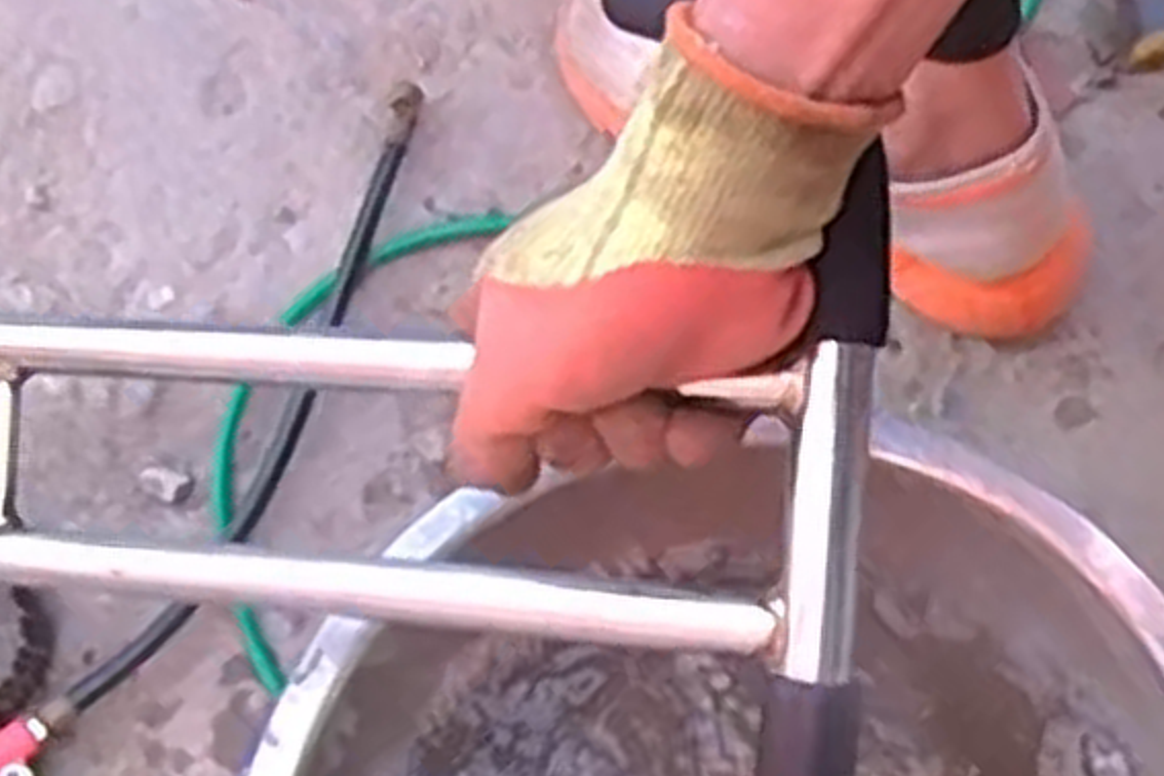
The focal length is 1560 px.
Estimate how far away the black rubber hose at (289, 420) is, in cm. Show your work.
Edges: (424, 90), (45, 737)
Real size ≈ 34.7 cm
Apparent size = √((424 − 45)² + (737 − 90)²) = 750 px
Depth = focal length × real size / apparent size = 1560 × 34.7 / 750 = 72.2 cm
